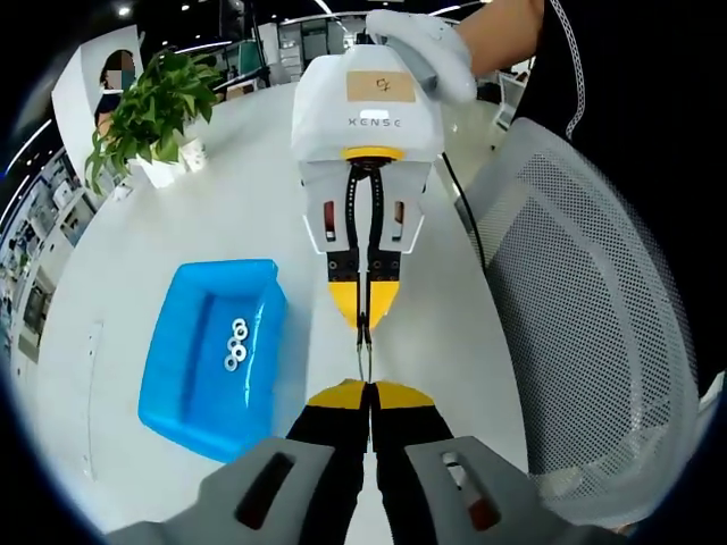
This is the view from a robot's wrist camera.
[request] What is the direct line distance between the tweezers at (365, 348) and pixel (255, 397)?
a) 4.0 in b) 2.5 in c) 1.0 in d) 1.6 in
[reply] a)
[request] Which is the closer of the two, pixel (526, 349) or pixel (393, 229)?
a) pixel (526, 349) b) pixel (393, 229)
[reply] b)
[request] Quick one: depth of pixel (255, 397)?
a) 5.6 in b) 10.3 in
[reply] a)
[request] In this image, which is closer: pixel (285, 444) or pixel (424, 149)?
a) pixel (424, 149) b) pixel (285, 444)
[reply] b)
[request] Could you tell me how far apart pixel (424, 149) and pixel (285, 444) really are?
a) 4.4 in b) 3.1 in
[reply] a)
